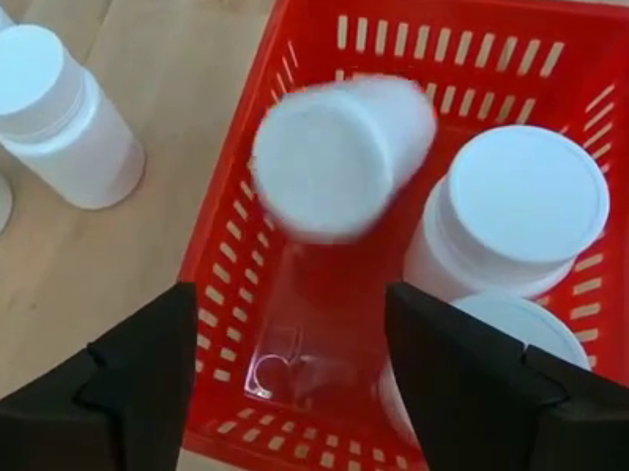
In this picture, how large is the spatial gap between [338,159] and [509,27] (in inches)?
3.31

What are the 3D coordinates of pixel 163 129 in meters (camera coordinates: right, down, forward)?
(-0.068, -0.047, 0.222)

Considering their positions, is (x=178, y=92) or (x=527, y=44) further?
(x=178, y=92)

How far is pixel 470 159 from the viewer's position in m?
0.130

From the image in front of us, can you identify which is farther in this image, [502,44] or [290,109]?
[502,44]

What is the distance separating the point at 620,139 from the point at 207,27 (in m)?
0.178

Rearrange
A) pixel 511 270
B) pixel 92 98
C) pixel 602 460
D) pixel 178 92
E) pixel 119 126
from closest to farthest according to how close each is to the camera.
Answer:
pixel 602 460
pixel 511 270
pixel 92 98
pixel 119 126
pixel 178 92

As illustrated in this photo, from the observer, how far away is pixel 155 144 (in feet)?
0.722

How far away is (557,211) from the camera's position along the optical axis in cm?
12.5

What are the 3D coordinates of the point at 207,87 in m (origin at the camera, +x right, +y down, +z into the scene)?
(-0.049, -0.068, 0.229)

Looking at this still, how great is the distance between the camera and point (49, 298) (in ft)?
0.647

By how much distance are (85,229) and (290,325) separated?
9.6cm

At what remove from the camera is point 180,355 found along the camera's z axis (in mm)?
84

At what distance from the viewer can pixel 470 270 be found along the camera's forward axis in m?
0.132

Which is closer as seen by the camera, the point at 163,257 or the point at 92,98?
the point at 92,98

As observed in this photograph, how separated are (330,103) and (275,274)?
3.17 inches

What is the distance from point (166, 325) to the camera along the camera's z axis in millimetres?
80

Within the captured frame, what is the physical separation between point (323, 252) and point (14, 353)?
127 mm

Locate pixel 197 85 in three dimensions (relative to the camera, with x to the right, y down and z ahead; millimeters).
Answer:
(-54, -69, 229)

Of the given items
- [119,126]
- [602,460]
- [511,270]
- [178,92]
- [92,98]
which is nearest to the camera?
[602,460]

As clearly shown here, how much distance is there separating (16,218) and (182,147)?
7.9cm

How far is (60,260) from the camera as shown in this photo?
0.665 ft

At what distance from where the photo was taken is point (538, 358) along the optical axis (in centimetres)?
7.8
